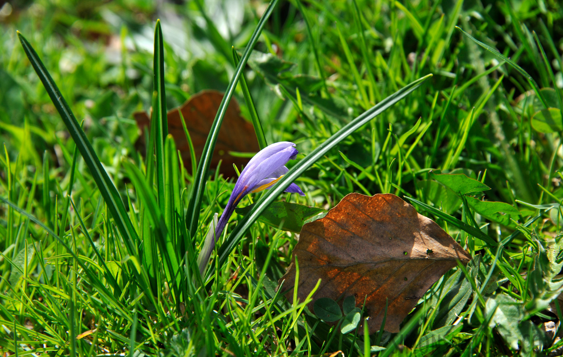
How far does the flower petal located at [261, 170] lie from the point of view of this shot in inches? Tell me briefly. -> Estimated at 9 inches.
From where this photo was taken, how far away is the serrated green leaf located at [284, 214] in inches? Tell me briefly. -> Maybe 9 inches.
What is the distance between the camera and the fallen leaf located at [373, 256] in inches? Tell me briefly. -> The camera is 9 inches from the fallen leaf located at [373, 256].
The blade of grass located at [308, 164] and pixel [381, 162]: which is further from the camera? Tell me briefly. -> Pixel [381, 162] is further.
